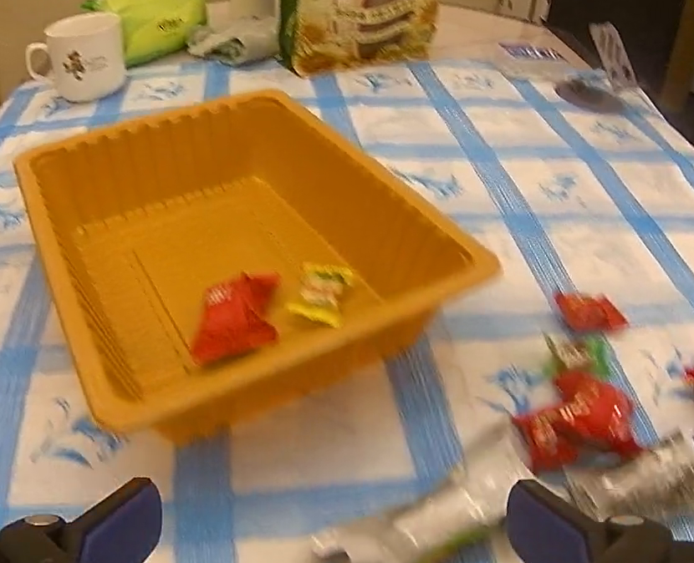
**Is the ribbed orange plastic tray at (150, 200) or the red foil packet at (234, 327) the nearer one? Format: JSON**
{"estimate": "red foil packet"}

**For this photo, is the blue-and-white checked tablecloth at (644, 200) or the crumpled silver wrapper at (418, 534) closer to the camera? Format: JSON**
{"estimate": "crumpled silver wrapper"}

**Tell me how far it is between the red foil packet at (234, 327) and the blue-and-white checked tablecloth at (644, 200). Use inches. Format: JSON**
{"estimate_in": 15.3}

